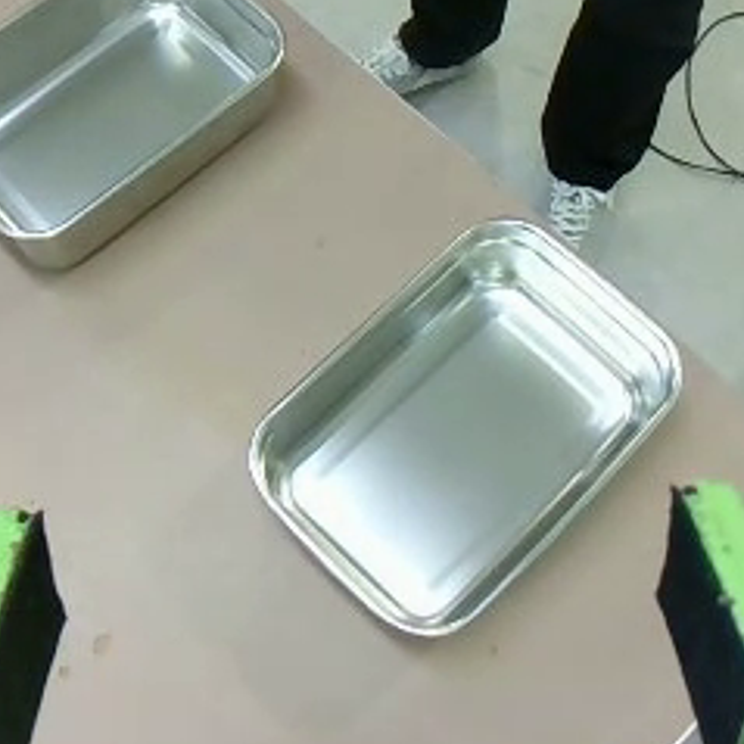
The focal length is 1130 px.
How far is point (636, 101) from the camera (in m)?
1.384
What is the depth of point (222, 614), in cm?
50.6
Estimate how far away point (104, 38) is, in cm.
65.3
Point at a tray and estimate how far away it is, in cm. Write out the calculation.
Pixel: (462, 428)
Edge pixels: (369, 324), (567, 522)
Size in pixels = sqrt((567 - 369)^2 + (522 - 324)^2) = 280 px
True size ≈ 13.2 cm
Distance from the camera = focal length * true size / size in pixels = 1130 * 13.2 / 280 = 53.3 cm
